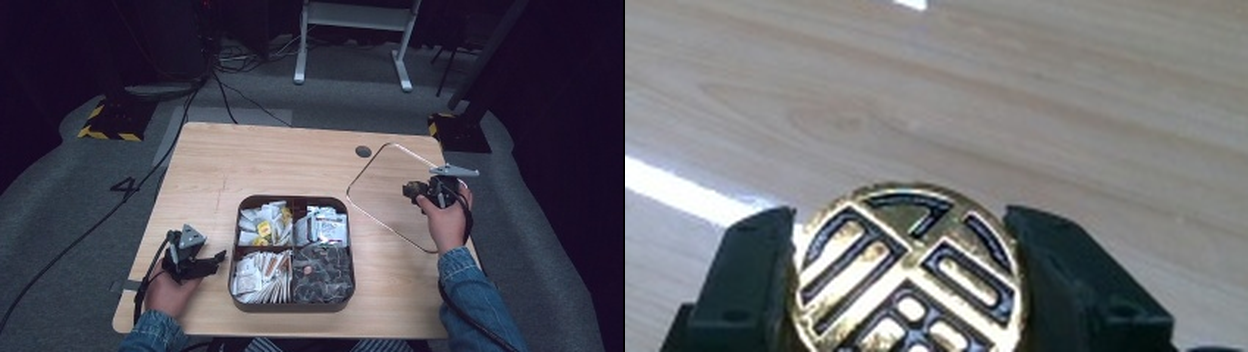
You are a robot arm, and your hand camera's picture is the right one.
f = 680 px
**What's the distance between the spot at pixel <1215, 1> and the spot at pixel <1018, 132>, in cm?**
11.6cm

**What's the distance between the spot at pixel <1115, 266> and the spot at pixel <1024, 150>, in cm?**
16.8cm

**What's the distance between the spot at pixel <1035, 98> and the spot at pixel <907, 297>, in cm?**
18.8cm

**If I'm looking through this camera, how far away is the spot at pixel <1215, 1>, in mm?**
309mm

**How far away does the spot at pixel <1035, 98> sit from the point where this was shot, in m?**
0.268m

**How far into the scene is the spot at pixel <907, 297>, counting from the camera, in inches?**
3.5in

